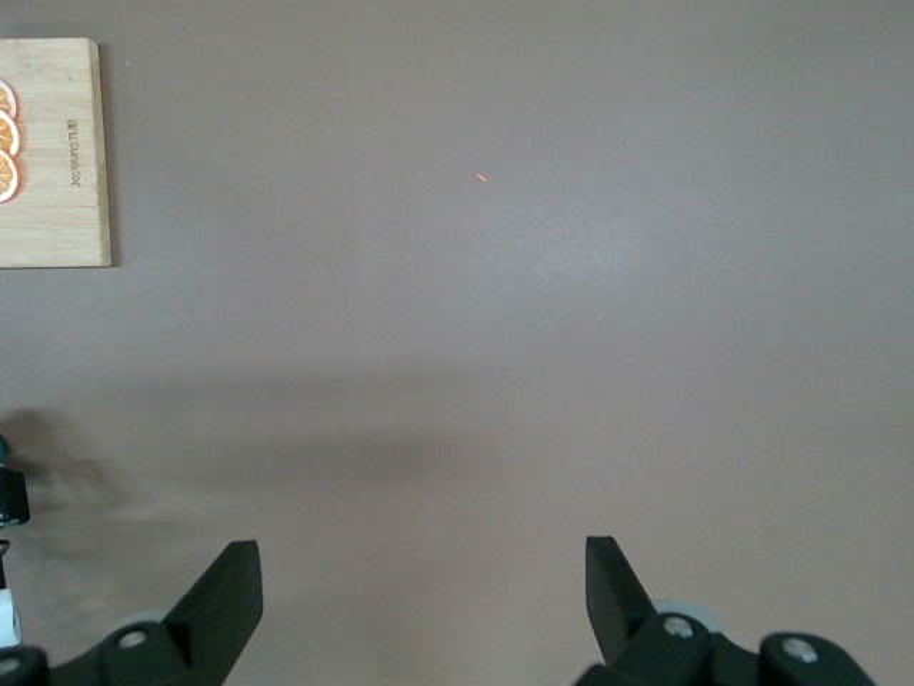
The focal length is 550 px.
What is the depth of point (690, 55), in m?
0.563
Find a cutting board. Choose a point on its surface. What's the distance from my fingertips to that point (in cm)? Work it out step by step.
Where the fingertips would meet: pixel (424, 546), depth ≈ 16.4 cm
Cutting board: pixel (52, 139), depth ≈ 58.1 cm
Forward = object depth - fingertip depth = 58.1 - 16.4 = 41.7 cm
Right of the fingertips ≈ -42.3 cm
Down from the fingertips ≈ -27.8 cm
Straight-line distance = sqrt(forward^2 + right^2 + down^2) = sqrt(41.7^2 + (-42.3)^2 + (-27.8)^2) = 65.6 cm
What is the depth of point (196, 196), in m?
0.599
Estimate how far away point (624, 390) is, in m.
0.599
